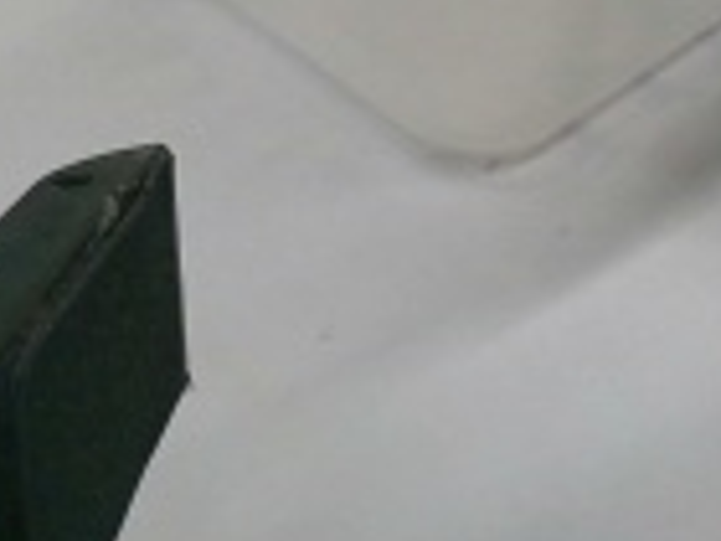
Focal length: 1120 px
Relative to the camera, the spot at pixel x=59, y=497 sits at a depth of 8 cm.
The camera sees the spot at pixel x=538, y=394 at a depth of 19 cm.
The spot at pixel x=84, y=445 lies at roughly 8 cm from the camera.
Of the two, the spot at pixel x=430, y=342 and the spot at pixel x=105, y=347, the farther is the spot at pixel x=430, y=342.
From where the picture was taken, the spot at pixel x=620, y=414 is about 19 cm away.
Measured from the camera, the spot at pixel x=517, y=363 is 20 cm away.
